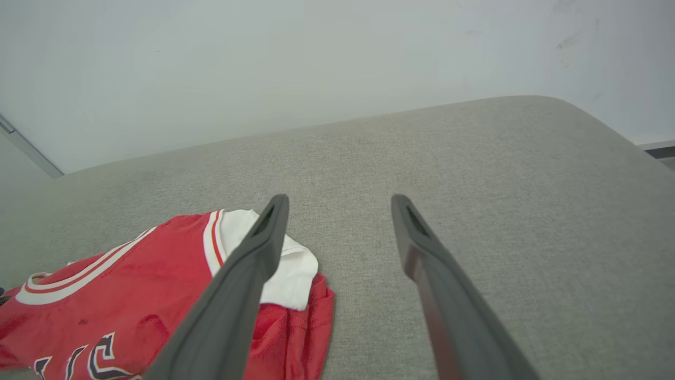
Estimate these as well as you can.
Of the point at (x=81, y=256) and the point at (x=55, y=336), the one nearer the lens is the point at (x=55, y=336).
Of the point at (x=90, y=286) and the point at (x=119, y=35), the one nearer the lens is the point at (x=90, y=286).
Of the point at (x=129, y=349) and the point at (x=67, y=326), the one nearer the lens is the point at (x=129, y=349).
